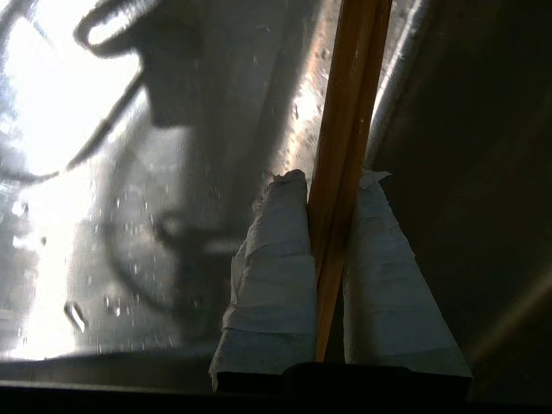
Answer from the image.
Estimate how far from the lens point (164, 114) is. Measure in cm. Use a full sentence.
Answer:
Measured from the camera, point (164, 114) is 22.2 cm away.
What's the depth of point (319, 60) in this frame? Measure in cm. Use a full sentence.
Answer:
The z-distance from the camera to point (319, 60) is 22.4 cm.
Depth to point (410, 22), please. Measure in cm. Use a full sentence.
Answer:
The distance from the camera to point (410, 22) is 21.1 cm.
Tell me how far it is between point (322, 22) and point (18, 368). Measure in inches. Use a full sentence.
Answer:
Point (322, 22) and point (18, 368) sit about 12.3 in from each other.
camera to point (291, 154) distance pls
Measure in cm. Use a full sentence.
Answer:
Point (291, 154) sits 25.4 cm from the camera.
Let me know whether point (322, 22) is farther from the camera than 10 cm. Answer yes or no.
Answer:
yes
